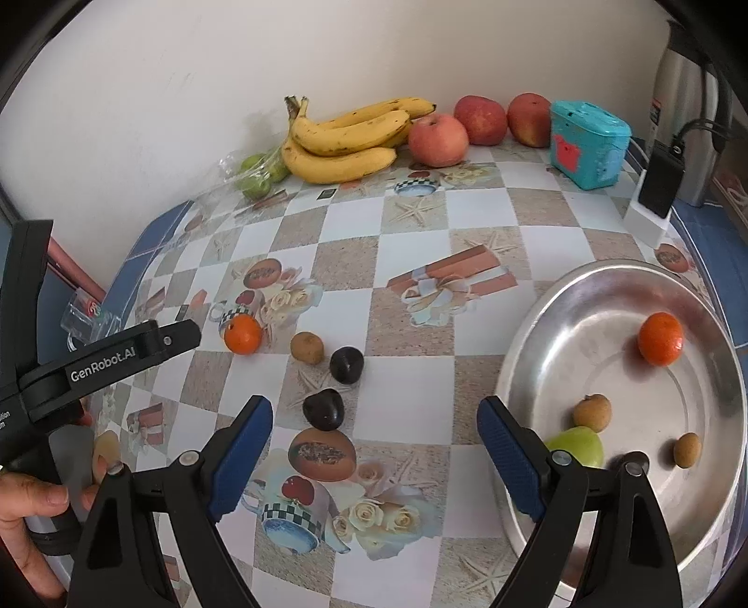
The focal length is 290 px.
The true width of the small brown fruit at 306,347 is 3 centimeters.
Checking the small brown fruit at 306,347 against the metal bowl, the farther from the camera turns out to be the small brown fruit.
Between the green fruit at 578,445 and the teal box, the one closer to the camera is the green fruit.
